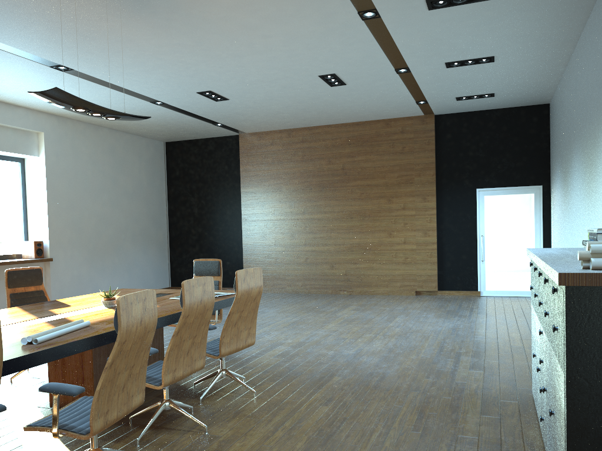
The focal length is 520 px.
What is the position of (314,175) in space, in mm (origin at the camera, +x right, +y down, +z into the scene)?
(293, -1644, 11521)

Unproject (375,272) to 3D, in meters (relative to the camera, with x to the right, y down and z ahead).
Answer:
(1.59, 0.50, 11.14)

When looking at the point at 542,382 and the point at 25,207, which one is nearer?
the point at 542,382

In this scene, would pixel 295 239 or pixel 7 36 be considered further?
pixel 295 239

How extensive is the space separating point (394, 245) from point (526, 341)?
15.8ft

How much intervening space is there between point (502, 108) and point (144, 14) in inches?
290

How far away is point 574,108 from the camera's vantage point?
696 cm

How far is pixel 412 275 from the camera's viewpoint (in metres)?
10.9

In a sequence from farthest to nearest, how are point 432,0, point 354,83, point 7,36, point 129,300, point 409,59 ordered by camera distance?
point 354,83 > point 409,59 > point 7,36 > point 432,0 > point 129,300

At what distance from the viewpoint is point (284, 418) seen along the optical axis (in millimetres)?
3996

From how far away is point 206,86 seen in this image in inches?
318

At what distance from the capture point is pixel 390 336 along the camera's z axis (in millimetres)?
6900

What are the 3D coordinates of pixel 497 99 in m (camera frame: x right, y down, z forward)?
(3.58, -2.74, 9.49)

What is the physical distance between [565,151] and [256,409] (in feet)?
20.6

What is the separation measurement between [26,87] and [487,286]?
29.2 ft

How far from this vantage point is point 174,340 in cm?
355

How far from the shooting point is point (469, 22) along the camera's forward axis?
5.84 meters

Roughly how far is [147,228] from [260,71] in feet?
19.9

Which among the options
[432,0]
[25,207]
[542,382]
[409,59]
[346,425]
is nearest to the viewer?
[542,382]

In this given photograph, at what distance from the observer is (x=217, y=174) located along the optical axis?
40.9ft

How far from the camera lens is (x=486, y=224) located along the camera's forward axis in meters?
10.4

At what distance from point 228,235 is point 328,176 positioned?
2.84 meters

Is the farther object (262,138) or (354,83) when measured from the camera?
(262,138)
